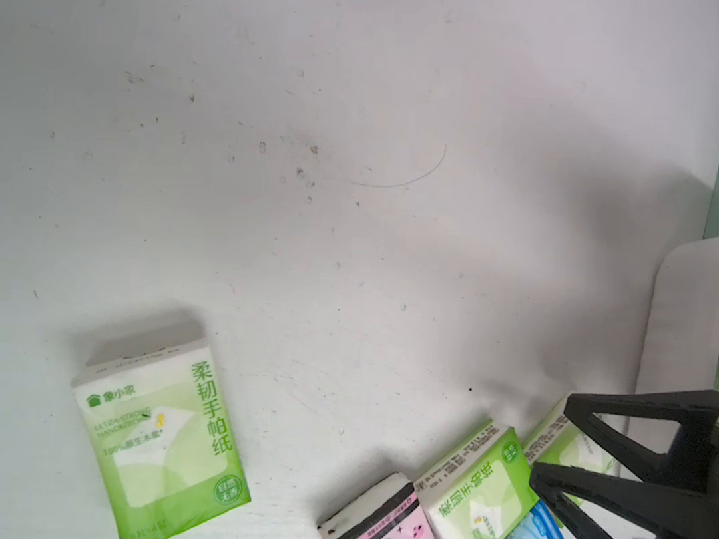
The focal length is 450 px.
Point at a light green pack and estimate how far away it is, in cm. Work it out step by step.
Pixel: (152, 404)
Endpoints: (137, 357), (189, 528)
Span in pixels = sqrt((189 - 137)^2 + (528 - 357)^2) = 179 px
Real span ≈ 7.3 cm
Depth = focal length * real span / span in pixels = 450 * 7.3 / 179 = 18.4 cm
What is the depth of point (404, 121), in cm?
27.2
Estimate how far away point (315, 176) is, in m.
0.25
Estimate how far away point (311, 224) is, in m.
0.25
